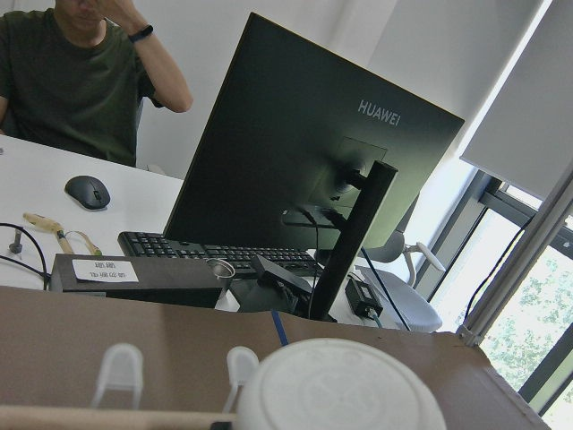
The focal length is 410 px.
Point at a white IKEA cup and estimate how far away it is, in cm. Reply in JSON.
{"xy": [340, 388], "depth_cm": 13.8}
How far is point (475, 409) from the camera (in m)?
0.562
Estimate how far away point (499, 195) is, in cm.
229.9
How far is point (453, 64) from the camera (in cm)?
194.0
